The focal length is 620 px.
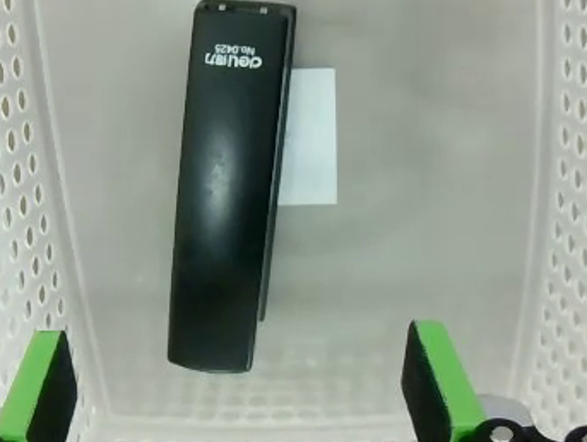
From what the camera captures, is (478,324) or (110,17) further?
(478,324)

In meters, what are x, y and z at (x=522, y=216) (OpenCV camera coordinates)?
(0.088, 0.000, 0.228)

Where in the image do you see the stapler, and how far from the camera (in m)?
(230, 184), 0.181 m

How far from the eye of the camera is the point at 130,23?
0.205m

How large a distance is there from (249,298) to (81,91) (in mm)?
98

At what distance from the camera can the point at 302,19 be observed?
0.667 ft

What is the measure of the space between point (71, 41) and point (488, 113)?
0.153 metres

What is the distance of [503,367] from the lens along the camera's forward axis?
0.831ft

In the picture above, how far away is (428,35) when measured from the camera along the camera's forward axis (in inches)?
8.05

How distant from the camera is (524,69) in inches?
8.16

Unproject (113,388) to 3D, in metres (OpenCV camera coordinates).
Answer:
(-0.078, 0.075, 0.263)

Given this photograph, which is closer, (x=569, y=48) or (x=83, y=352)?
(x=569, y=48)

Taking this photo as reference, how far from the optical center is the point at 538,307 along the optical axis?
0.231m

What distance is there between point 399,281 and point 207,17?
4.93 inches

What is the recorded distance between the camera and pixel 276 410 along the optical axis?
26.3cm

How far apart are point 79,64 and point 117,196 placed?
2.05 inches

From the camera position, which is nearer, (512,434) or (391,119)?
(512,434)

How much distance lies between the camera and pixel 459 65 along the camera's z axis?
0.208 metres
